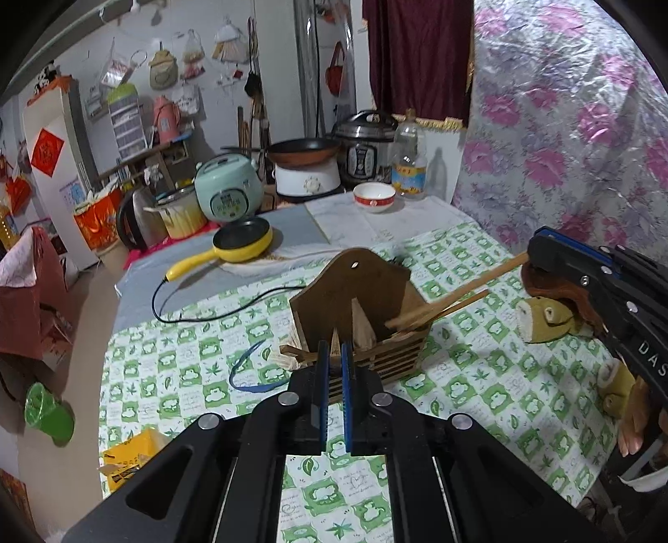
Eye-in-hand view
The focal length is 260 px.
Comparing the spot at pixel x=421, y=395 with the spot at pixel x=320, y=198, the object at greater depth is the spot at pixel x=320, y=198.
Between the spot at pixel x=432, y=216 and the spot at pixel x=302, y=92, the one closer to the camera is the spot at pixel x=432, y=216.
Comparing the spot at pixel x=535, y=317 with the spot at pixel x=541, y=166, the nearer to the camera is the spot at pixel x=535, y=317.
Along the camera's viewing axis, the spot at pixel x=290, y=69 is 147.7 cm out.
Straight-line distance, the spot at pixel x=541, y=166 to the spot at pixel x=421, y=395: 59.4 cm.
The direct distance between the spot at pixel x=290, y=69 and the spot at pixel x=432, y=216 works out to 181.5 cm.
